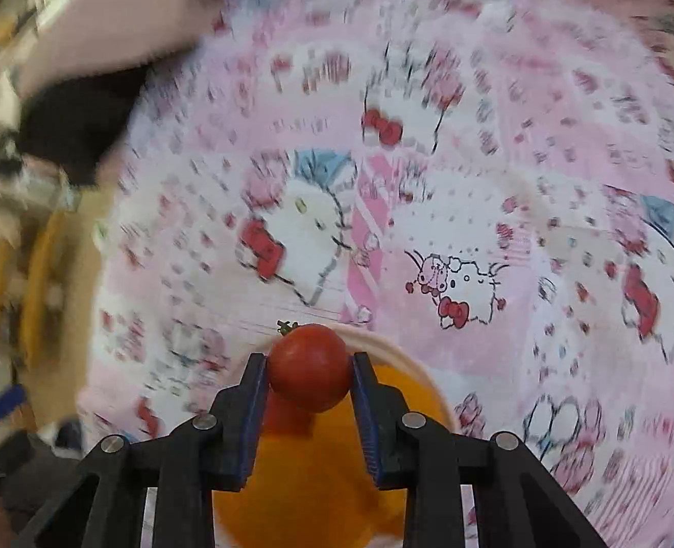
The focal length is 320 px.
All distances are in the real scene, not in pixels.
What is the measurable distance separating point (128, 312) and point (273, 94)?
28.7 cm

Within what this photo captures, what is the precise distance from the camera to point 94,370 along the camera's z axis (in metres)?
0.296

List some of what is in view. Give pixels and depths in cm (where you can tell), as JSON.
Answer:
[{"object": "orange", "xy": [321, 505]}, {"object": "small red tomato", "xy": [309, 365], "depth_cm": 10.6}]

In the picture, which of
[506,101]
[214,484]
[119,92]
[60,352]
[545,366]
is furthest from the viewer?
[60,352]

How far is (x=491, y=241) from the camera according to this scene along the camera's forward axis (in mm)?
218

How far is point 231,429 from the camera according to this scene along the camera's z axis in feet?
0.248

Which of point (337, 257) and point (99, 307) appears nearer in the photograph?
point (337, 257)

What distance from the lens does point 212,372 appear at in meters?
0.255

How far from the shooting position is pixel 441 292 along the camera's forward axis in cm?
22.0

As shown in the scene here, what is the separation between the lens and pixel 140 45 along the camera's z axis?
0.238 metres

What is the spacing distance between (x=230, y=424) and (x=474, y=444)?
2.75 inches

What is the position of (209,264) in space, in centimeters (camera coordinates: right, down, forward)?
(-11.8, -1.0, 27.4)

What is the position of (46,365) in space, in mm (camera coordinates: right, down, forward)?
(-1510, 478, 1067)

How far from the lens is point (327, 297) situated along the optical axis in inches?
9.60

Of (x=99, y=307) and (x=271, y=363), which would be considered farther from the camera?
(x=99, y=307)

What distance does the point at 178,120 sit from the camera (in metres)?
0.312

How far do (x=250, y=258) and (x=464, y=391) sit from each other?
204 mm

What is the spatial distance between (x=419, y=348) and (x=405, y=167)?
0.476ft
